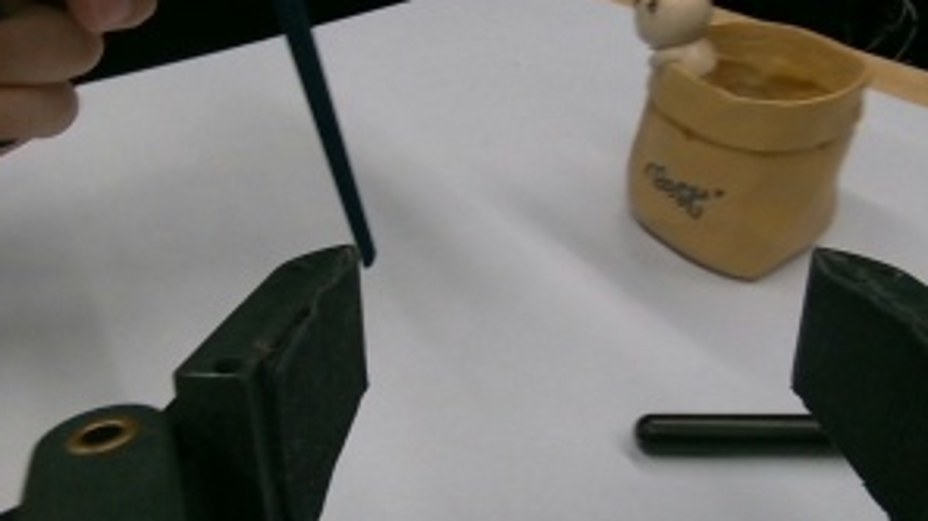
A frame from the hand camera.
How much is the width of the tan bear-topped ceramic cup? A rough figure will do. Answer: ~3 in
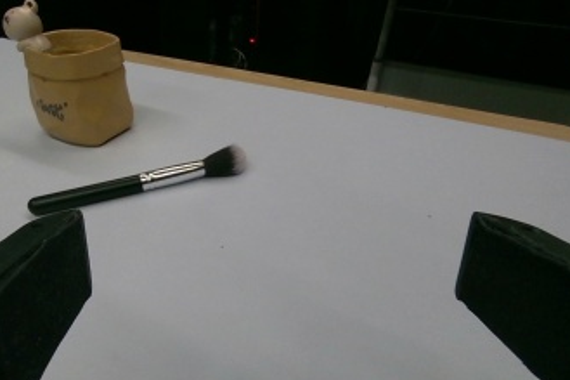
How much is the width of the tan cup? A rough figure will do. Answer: ~3 in
